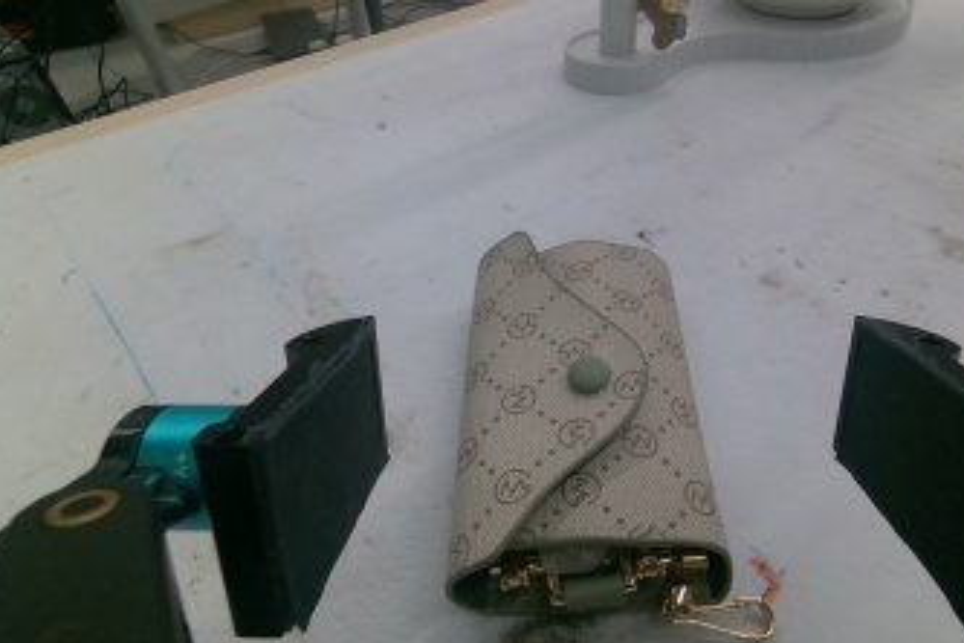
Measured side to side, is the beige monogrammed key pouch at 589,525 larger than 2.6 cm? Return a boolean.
true
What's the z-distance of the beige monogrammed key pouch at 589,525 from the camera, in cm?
13.2 cm
